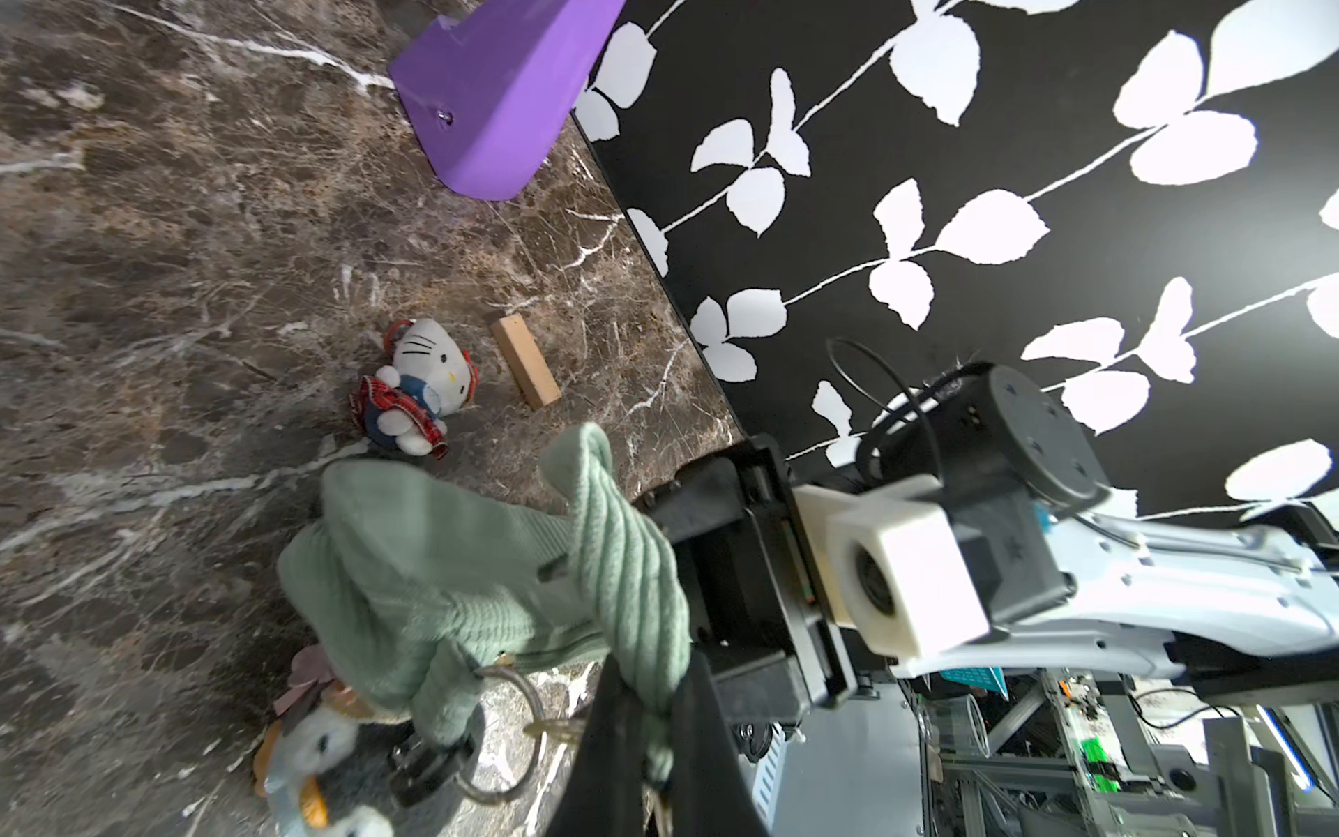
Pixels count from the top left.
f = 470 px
Reading the photo as a north-up map, which of the purple plastic wedge or the white cat plush would you reach first when walking in from its southern edge?
Answer: the white cat plush
Would turning the camera left swing it away from or toward the white cat plush?
Answer: toward
